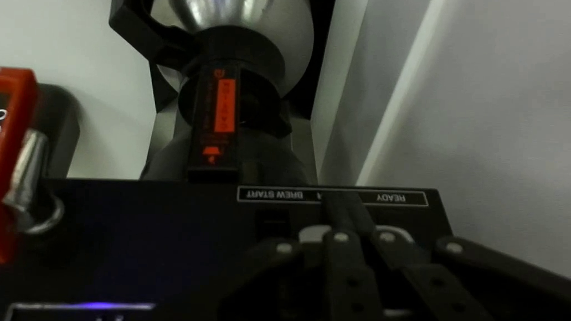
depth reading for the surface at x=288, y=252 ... 12 cm
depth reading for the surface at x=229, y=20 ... 37 cm
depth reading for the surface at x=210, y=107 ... 22 cm
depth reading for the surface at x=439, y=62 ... 34 cm
